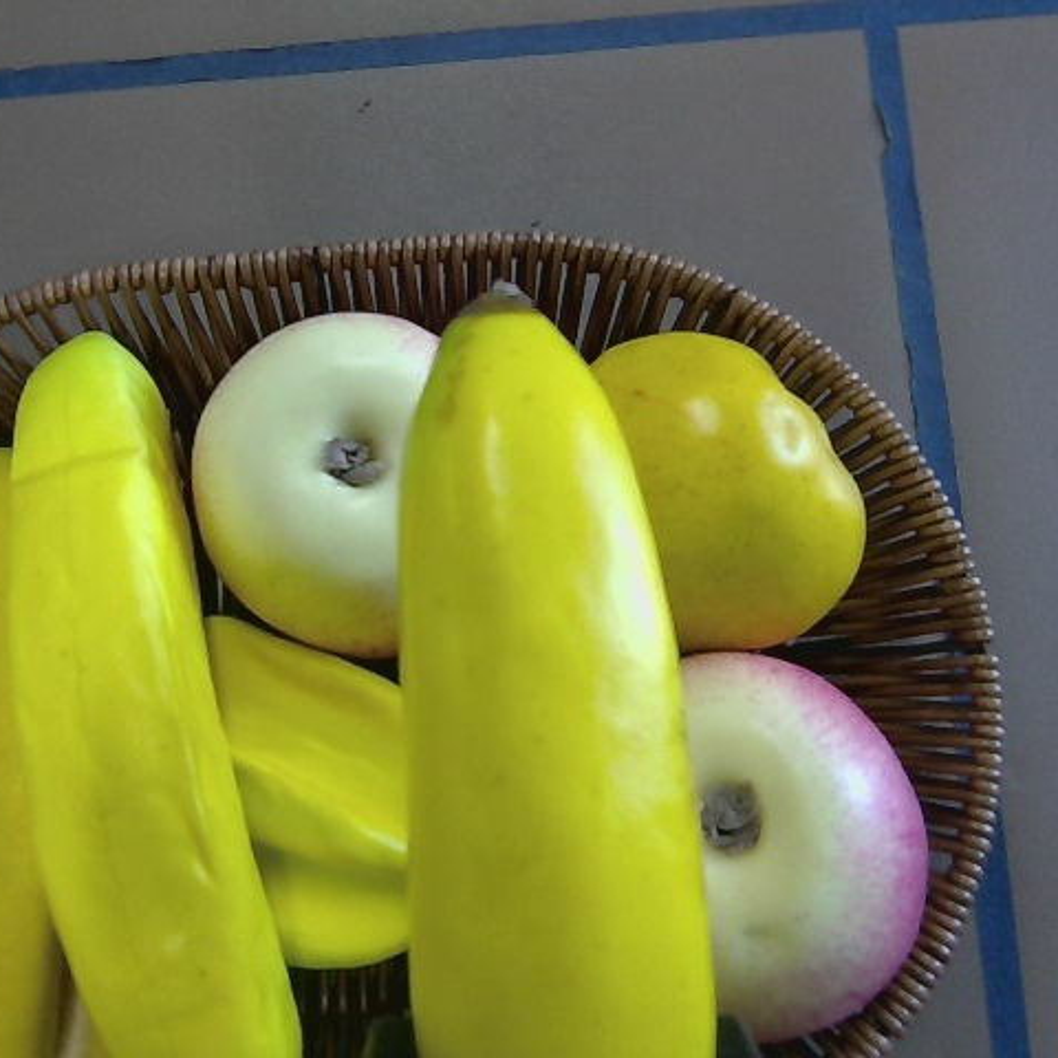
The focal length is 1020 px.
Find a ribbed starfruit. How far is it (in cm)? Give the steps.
Location: (318, 816)
Endpoints: (301, 647), (357, 966)
Span in pixels = sqrt((357 - 301)^2 + (966 - 647)^2) = 324 px
Actual span ≈ 6.9 cm
Distance from the camera = focal length * actual span / span in pixels = 1020 * 6.9 / 324 = 21.7 cm
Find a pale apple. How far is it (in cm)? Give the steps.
Location: (318, 508)
Endpoints: (283, 631), (326, 316)
Span in pixels = sqrt((326 - 283)^2 + (631 - 316)^2) = 318 px
Actual span ≈ 7.1 cm
Distance from the camera = focal length * actual span / span in pixels = 1020 * 7.1 / 318 = 22.8 cm
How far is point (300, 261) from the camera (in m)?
0.26
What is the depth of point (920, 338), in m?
0.30
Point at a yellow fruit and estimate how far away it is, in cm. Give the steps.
Location: (737, 486)
Endpoints: (696, 334), (793, 638)
Span in pixels = sqrt((793 - 696)^2 + (638 - 334)^2) = 319 px
Actual span ≈ 7.2 cm
Distance from the camera = focal length * actual span / span in pixels = 1020 * 7.2 / 319 = 23.0 cm
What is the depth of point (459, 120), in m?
0.31
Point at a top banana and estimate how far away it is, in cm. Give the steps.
Location: (547, 706)
Endpoints: (402, 686), (679, 677)
Span in pixels = sqrt((679 - 402)^2 + (686 - 677)^2) = 277 px
Actual span ≈ 3.2 cm
Distance from the camera = focal length * actual span / span in pixels = 1020 * 3.2 / 277 = 11.8 cm
